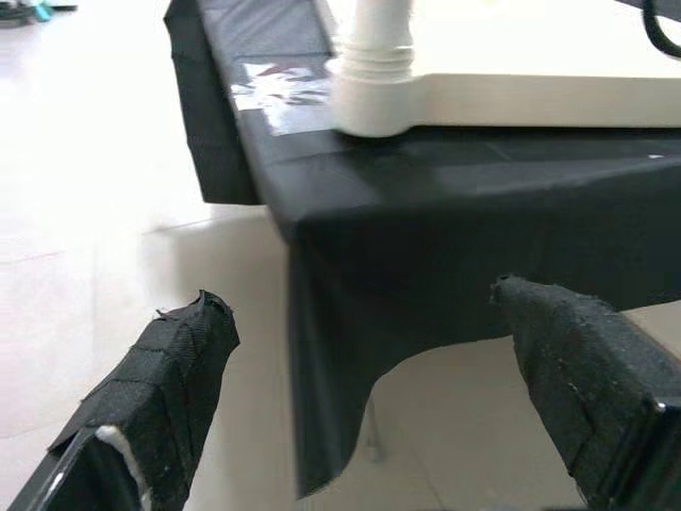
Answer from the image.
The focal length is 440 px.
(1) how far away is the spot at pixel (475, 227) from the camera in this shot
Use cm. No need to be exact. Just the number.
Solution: 22
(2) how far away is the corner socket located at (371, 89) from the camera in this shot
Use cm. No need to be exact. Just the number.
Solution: 23
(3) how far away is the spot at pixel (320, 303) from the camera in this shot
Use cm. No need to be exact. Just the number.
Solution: 20
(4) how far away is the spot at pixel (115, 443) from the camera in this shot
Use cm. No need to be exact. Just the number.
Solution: 6
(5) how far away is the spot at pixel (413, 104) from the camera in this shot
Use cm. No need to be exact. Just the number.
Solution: 25
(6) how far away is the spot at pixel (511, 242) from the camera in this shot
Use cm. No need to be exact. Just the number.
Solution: 23
